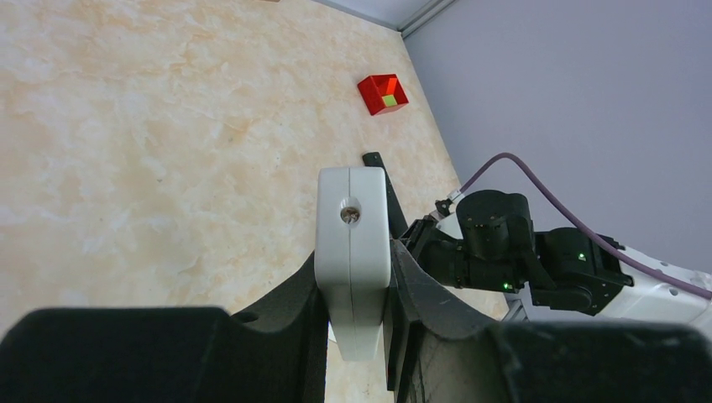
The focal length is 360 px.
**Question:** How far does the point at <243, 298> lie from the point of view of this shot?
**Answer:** The distance between the lens and the point at <243, 298> is 15 in.

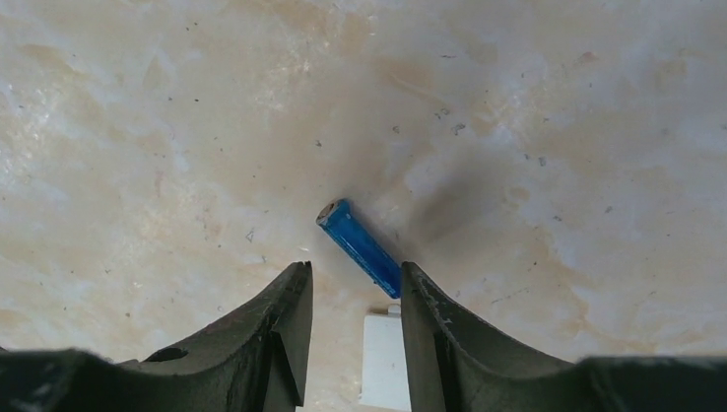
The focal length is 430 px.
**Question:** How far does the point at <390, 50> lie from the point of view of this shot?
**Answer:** The distance between the lens and the point at <390, 50> is 5 in.

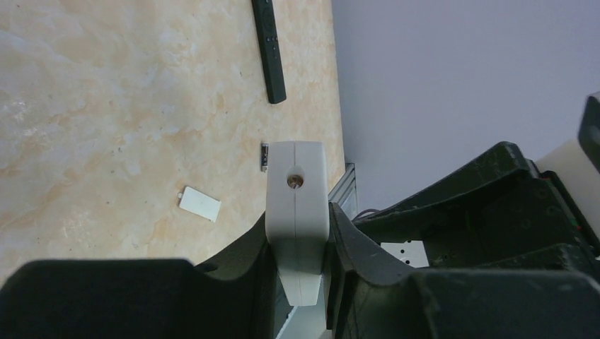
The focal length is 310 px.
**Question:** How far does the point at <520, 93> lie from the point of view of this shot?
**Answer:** The distance between the lens and the point at <520, 93> is 25 in.

